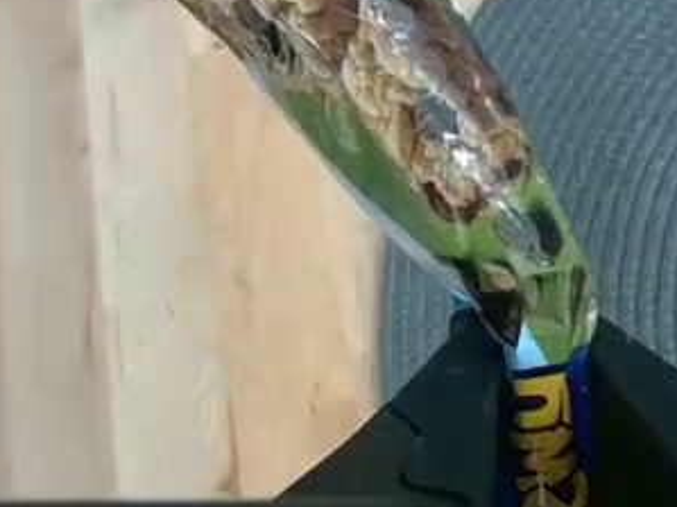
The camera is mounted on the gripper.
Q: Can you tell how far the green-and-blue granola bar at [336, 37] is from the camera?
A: 8.3 centimeters.
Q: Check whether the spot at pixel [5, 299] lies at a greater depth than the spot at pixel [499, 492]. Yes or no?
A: Yes.
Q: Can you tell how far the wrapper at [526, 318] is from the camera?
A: 8.2 centimeters.
